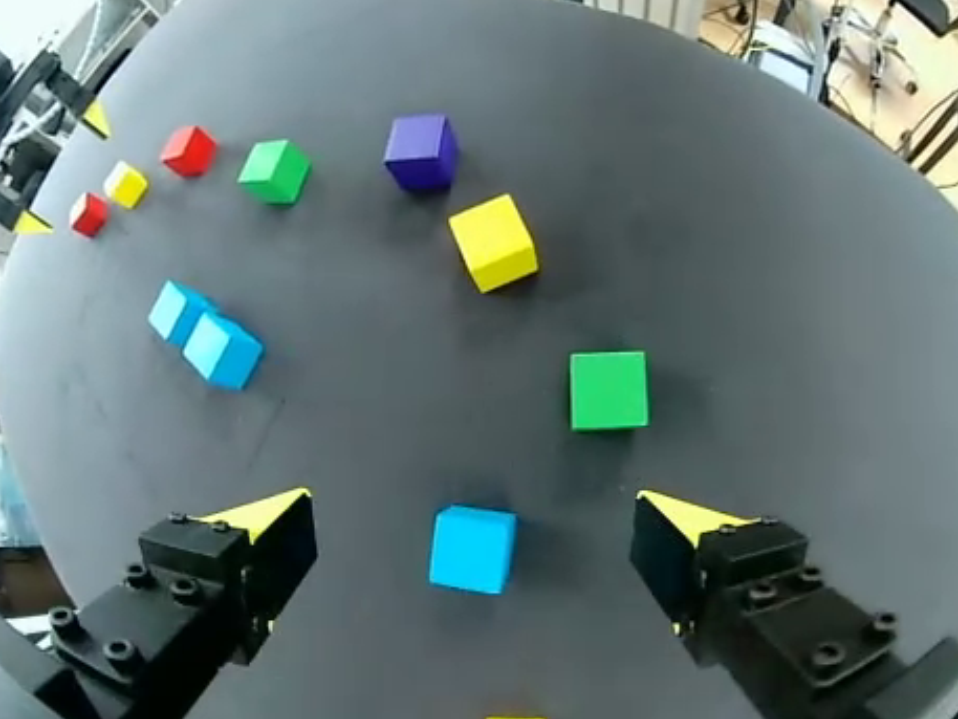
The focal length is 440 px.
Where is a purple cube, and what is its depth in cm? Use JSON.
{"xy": [420, 149], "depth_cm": 21.3}
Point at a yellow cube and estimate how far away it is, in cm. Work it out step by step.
Location: (489, 231)
Edges: (464, 257), (527, 229)
Apparent span = sqrt((527 - 464)^2 + (257 - 229)^2) = 69 px
Physical span: about 3.1 cm
Distance from the camera = focal length * physical span / apparent span = 440 * 3.1 / 69 = 19.8 cm
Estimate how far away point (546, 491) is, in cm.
19.2
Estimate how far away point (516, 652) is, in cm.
17.5
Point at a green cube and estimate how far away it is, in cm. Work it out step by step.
Location: (606, 380)
Edges: (610, 353), (610, 428)
Apparent span = 428 - 353 = 75 px
Physical span: about 3.0 cm
Distance from the camera = focal length * physical span / apparent span = 440 * 3.0 / 75 = 17.6 cm
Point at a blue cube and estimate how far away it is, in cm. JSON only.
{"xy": [472, 537], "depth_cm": 16.6}
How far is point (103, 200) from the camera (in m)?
0.336
